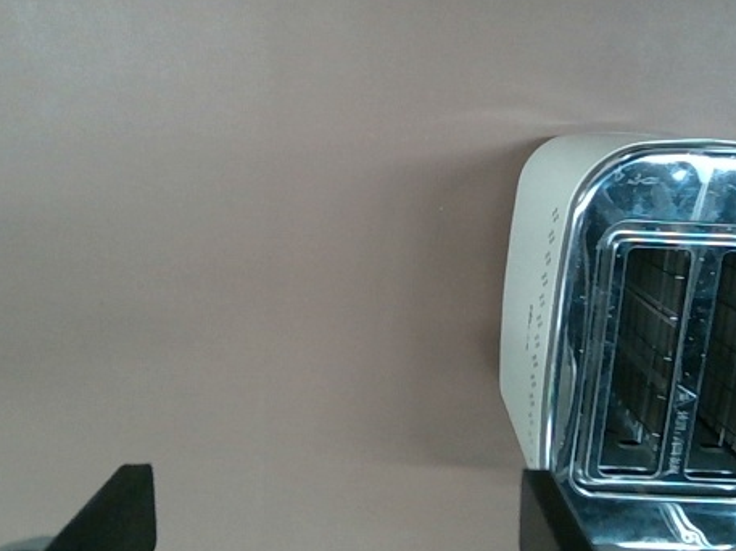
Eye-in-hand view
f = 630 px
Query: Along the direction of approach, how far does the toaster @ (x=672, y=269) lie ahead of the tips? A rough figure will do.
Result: 20 cm
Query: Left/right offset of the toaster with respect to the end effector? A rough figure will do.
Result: right 18 cm
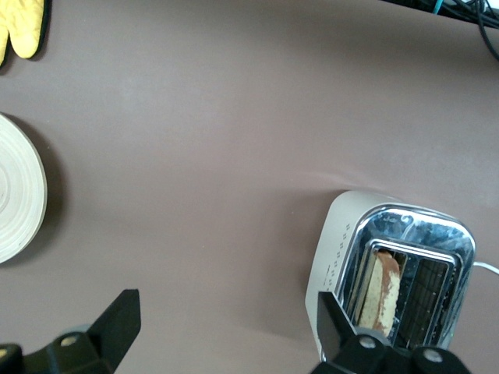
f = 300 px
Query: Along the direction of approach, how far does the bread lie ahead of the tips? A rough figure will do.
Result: 17 cm
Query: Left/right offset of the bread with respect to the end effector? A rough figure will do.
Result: right 16 cm
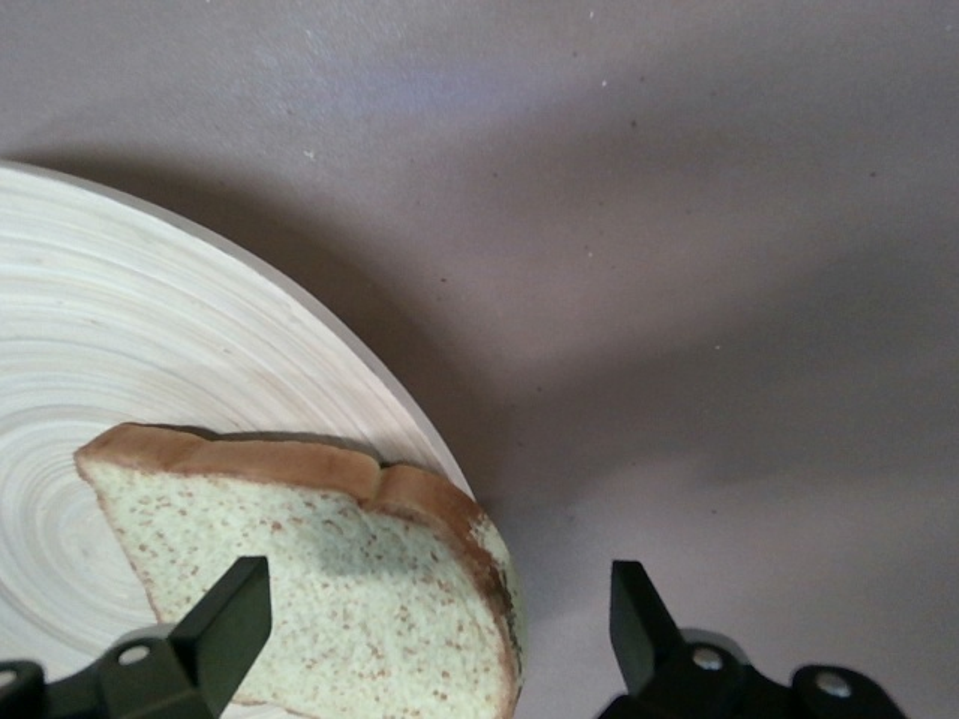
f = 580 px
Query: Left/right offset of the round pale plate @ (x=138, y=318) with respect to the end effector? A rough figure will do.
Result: left 9 cm
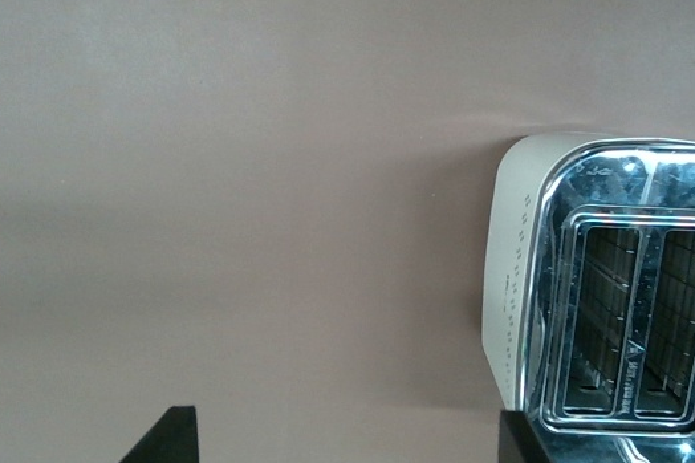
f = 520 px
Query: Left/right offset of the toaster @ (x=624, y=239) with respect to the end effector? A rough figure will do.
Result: right 18 cm
